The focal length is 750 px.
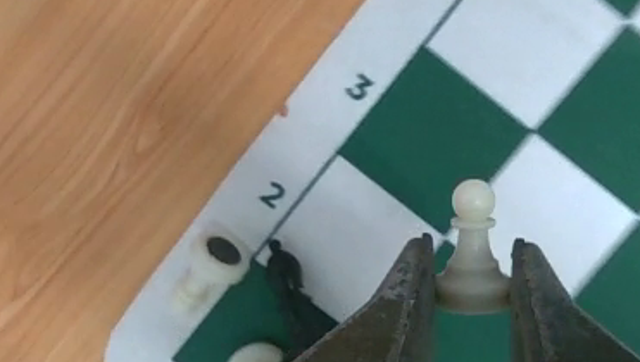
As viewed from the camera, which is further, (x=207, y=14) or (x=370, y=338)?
(x=207, y=14)

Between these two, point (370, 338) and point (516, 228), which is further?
point (516, 228)

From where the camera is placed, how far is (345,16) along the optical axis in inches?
7.77

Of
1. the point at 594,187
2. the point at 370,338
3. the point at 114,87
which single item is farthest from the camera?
the point at 114,87

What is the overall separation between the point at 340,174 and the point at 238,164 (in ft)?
0.090

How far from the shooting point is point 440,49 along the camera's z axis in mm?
192

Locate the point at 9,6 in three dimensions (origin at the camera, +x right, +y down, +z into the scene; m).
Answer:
(-0.079, -0.046, 0.216)

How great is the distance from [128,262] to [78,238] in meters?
0.015

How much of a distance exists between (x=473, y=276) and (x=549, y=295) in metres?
0.028

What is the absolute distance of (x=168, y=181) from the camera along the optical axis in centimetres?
21.4

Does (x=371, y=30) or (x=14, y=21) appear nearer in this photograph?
(x=371, y=30)

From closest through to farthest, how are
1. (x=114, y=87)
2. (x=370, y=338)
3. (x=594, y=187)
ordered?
(x=370, y=338)
(x=594, y=187)
(x=114, y=87)

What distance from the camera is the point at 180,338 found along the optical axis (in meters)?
0.219

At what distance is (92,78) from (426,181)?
9.3 centimetres

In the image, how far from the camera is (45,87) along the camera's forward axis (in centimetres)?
21.8

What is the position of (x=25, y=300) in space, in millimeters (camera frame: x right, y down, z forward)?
(-79, 33, 228)

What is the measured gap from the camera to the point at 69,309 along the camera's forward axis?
0.226 m

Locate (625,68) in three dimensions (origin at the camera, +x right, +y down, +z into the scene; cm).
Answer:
(7.9, -2.9, 18.2)

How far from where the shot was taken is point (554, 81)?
0.612 feet

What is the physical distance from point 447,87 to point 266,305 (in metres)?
0.078

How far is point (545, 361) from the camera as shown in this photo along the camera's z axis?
8.5cm

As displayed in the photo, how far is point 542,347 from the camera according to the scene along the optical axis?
0.089 meters
